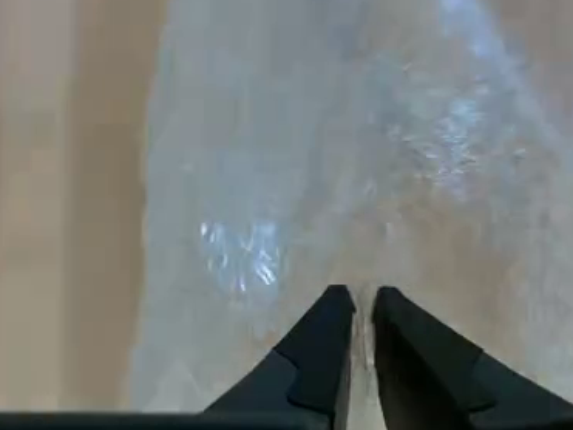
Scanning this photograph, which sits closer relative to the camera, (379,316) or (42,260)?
(379,316)

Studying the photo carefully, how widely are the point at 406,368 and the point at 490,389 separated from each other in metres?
0.02

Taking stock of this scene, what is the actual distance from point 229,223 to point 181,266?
23 millimetres

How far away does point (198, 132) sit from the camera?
0.19m

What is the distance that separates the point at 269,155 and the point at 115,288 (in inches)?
2.91

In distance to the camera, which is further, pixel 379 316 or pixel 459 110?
pixel 459 110

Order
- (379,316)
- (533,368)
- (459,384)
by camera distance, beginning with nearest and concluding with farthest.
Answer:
(459,384)
(379,316)
(533,368)

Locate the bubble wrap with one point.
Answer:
(343,135)

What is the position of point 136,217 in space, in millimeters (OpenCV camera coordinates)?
(-54, 1, 188)

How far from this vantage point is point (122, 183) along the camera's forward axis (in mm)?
191

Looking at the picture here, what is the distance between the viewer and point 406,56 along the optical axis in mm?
173

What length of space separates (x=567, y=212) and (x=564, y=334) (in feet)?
0.14

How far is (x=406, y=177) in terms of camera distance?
6.73 inches

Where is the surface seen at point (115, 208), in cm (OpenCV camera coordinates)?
(-6.3, -0.2, 19.0)

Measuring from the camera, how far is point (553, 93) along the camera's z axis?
0.17 m

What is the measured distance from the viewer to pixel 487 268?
0.539 ft

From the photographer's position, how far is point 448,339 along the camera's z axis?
0.253 feet

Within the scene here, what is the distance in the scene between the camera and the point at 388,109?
0.17m
